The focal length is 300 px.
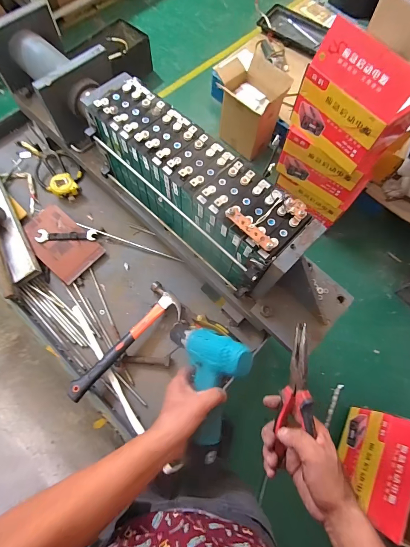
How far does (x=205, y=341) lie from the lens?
50.2 centimetres

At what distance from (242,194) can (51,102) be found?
55.4cm

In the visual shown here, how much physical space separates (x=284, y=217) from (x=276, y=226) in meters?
0.025

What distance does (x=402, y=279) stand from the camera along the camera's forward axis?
1594 millimetres

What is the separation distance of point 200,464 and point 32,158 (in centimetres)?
124.6

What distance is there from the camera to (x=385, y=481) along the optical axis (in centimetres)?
100.4

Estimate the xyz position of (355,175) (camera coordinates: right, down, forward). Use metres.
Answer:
(0.615, -0.401, 1.235)

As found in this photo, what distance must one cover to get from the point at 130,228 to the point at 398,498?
1155mm

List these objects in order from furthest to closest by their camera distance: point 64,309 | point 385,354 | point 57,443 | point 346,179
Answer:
point 385,354 → point 346,179 → point 57,443 → point 64,309

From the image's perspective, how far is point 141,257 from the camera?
0.839 metres

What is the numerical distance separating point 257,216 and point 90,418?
1.151 m

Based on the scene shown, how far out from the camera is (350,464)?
118.1 cm

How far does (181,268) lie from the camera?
835mm

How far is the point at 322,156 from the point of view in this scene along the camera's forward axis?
127.0cm

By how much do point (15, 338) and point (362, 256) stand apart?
5.829 ft

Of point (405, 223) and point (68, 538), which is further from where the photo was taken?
point (405, 223)

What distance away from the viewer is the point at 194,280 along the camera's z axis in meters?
0.825

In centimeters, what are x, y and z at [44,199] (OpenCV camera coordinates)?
(-47.9, -22.1, 90.1)

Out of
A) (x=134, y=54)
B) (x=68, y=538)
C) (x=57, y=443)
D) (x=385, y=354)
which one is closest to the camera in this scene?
(x=68, y=538)

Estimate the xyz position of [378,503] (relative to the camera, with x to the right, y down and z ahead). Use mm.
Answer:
(560, 743, 978)

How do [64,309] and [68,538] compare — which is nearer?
[68,538]

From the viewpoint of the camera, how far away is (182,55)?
6.744ft

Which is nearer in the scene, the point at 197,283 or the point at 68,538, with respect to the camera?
the point at 68,538
